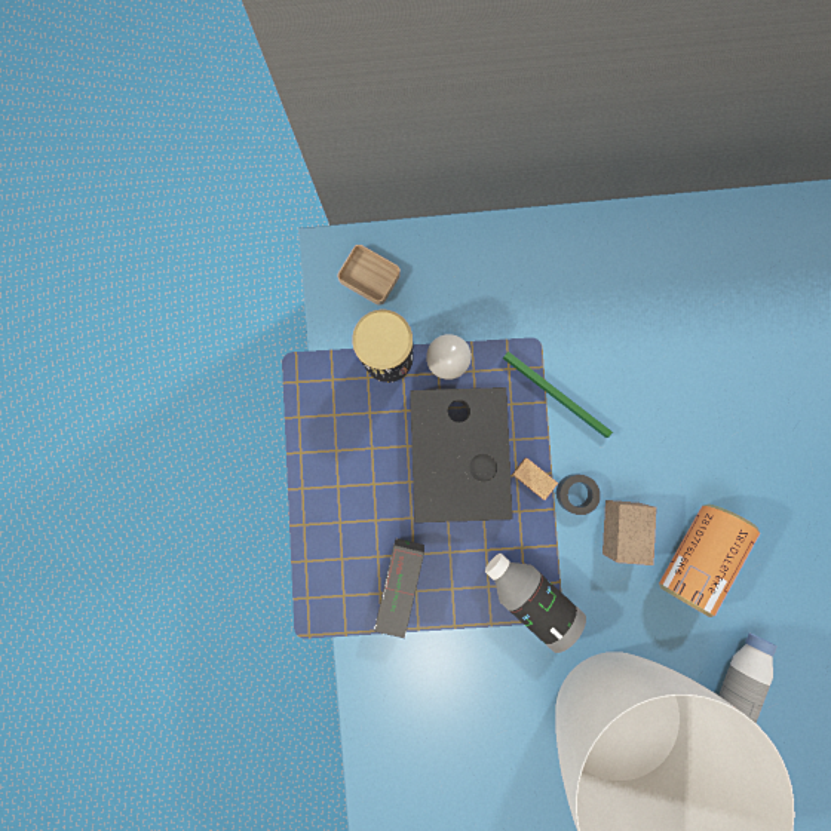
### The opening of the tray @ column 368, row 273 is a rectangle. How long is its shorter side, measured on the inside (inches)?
2

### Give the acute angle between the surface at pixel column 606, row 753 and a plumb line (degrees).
90

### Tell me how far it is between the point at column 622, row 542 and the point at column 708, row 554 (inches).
4

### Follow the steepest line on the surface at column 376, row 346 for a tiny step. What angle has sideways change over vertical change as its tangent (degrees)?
90

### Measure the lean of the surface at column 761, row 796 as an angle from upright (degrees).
5

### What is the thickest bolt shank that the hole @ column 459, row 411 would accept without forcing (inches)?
1

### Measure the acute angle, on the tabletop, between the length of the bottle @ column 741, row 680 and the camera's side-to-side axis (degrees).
67

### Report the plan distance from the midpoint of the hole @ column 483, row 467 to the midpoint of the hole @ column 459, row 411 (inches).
3

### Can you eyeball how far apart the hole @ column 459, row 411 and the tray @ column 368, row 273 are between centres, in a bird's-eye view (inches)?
9

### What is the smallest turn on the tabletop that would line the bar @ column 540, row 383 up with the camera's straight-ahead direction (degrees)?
53

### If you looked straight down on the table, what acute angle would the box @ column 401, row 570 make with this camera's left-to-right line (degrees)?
77

